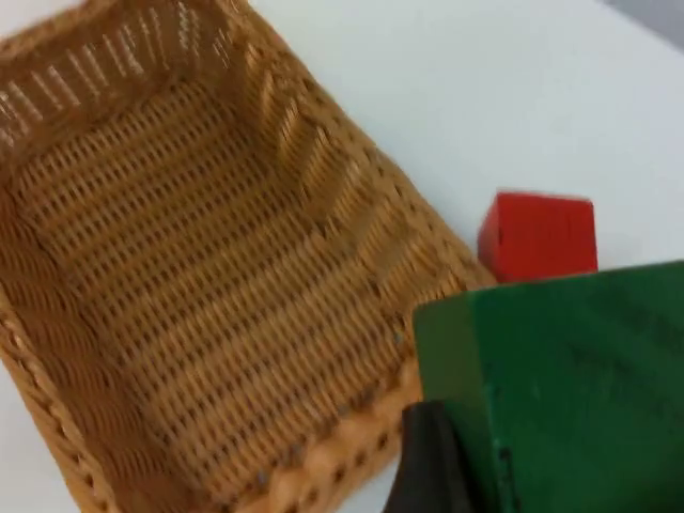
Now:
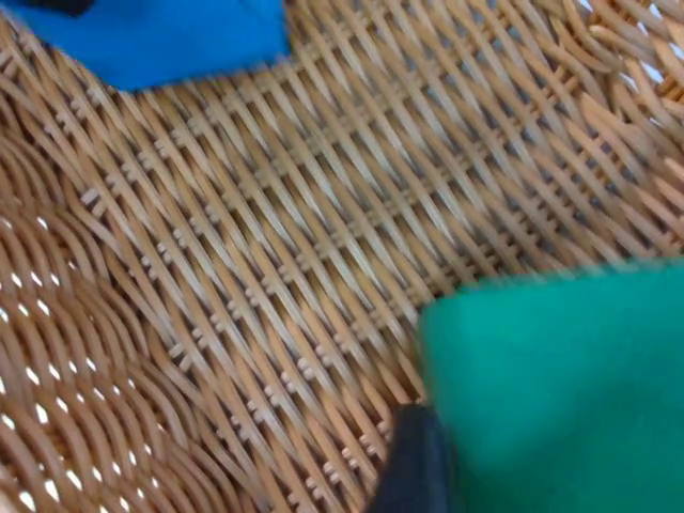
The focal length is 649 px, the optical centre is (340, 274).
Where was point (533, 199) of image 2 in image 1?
[287, 275]
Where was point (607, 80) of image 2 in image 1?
[321, 225]
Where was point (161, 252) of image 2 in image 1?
[108, 301]
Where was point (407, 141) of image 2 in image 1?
[232, 250]
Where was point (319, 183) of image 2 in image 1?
[188, 268]
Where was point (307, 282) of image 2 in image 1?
[180, 313]
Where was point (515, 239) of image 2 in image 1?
[279, 293]
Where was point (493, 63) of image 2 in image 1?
[272, 217]
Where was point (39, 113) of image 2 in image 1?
[49, 236]
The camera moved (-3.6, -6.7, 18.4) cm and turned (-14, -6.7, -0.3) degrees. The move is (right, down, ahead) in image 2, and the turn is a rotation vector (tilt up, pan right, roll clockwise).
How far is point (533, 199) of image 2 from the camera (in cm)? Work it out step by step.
Same point in image 1: (287, 275)
Lens distortion: small
With the camera's turn undone = (287, 275) rotated by (14, 6.7, 0.3) degrees = (363, 113)
Shift in x = 363 − 533 = -170 px
Pixels from centre = 363 − 340 = 23 px
Depth = (focal length × move right − pixels from centre × move ahead) ÷ shift = (649 × (-3.6) − 23 × 18.4) ÷ (-170) = (-2336.4 − 423.2) ÷ (-170) = -2759.6 ÷ (-170) = 16.2 cm
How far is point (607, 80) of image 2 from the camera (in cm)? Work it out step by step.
Same point in image 1: (321, 225)
Lens distortion: small
With the camera's turn undone = (321, 225) rotated by (14, 6.7, 0.3) degrees = (399, 59)
Shift in x = 399 − 607 = -208 px
Pixels from centre = 399 − 340 = 59 px
Depth = (focal length × move right − pixels from centre × move ahead) ÷ shift = (649 × (-3.6) − 59 × 18.4) ÷ (-208) = (-2336.4 − 1085.6) ÷ (-208) = -3422 ÷ (-208) = 16.5 cm
